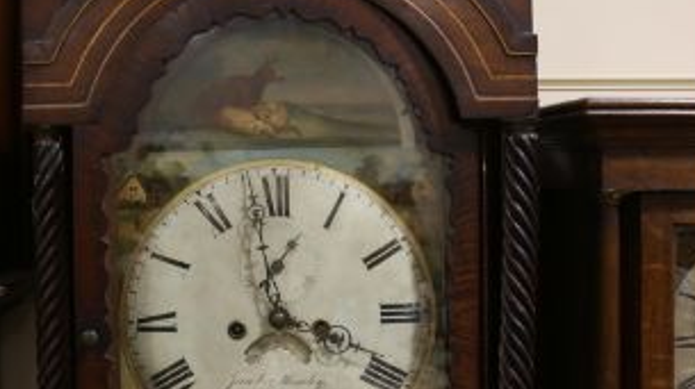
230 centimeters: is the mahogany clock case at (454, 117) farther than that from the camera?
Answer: No.
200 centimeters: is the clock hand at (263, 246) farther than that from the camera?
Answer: No.
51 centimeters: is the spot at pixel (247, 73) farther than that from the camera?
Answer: Yes.
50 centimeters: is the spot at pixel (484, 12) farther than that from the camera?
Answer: Yes.
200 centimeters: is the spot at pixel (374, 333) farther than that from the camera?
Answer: No.
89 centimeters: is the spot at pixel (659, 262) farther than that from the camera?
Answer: Yes.
